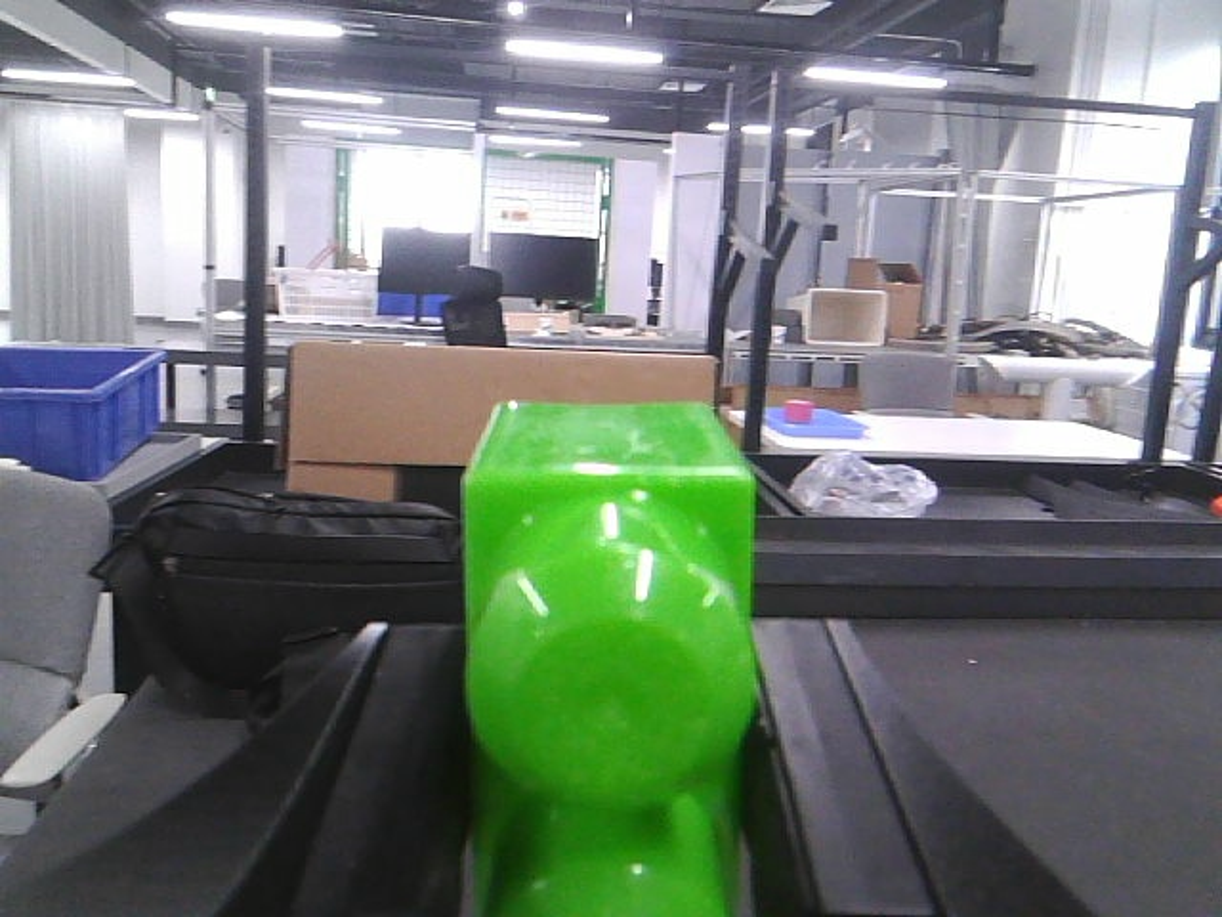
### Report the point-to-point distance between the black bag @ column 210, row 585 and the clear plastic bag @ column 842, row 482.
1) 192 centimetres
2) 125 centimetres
2

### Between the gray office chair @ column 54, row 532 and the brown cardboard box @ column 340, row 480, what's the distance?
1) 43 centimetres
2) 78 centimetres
1

